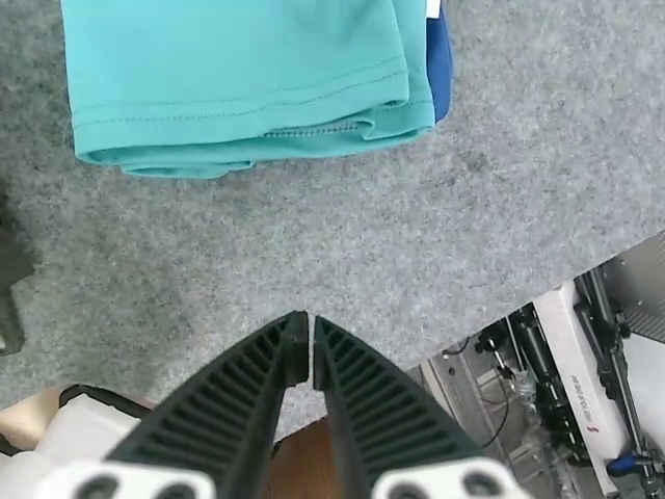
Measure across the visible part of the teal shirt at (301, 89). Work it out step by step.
True span ~ 16.5 cm
Edges: (68, 89), (452, 89)
Span in pixels = 452 - 68 = 384 px
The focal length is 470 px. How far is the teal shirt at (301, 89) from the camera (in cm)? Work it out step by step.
Depth = focal length * true span / span in pixels = 470 * 16.5 / 384 = 20.2 cm
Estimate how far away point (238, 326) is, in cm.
27.1
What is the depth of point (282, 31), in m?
0.196
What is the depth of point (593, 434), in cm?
114.2
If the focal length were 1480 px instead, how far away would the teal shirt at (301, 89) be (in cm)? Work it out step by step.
Depth = focal length * true span / span in pixels = 1480 * 16.5 / 384 = 63.6 cm
